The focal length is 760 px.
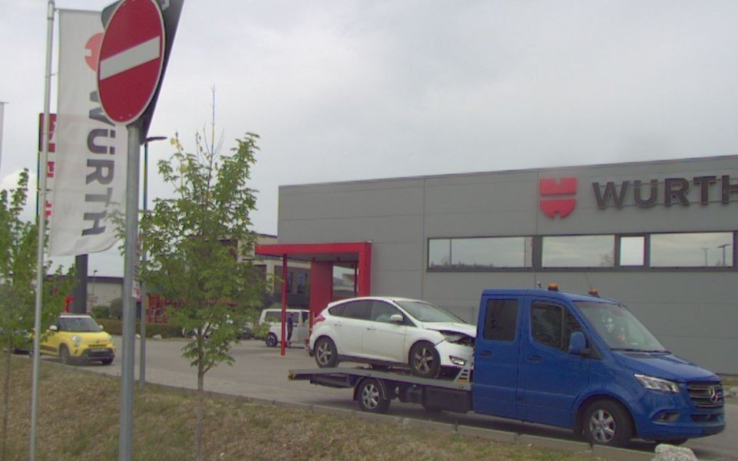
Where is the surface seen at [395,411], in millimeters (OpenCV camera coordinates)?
(487, 3280, 14348)

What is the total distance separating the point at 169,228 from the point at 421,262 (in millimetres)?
18923

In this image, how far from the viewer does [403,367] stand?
1514 cm

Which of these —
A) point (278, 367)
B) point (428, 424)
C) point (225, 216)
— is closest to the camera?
point (225, 216)

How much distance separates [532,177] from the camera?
27.4 metres

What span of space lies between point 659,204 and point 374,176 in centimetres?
974

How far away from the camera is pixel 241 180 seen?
10155 millimetres

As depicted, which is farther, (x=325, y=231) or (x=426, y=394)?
(x=325, y=231)

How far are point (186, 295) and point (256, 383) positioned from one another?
998 cm

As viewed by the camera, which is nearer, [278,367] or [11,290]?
[11,290]

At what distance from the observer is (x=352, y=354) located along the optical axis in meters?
15.0

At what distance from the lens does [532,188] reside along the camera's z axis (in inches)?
1079

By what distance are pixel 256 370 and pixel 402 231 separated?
890 centimetres

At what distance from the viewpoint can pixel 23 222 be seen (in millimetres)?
14638

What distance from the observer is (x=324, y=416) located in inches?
529

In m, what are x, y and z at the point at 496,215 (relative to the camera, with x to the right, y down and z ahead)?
(4.35, -0.45, 27.79)

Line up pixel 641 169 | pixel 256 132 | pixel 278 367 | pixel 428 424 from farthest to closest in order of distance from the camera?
pixel 641 169, pixel 278 367, pixel 428 424, pixel 256 132

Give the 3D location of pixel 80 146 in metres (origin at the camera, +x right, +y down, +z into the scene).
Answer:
(-4.71, -1.34, 12.07)

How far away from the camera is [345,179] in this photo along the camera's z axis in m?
30.2

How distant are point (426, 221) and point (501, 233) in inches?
106

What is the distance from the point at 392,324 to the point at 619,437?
4.62m

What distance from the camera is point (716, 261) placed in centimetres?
2522

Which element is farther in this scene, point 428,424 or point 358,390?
point 358,390
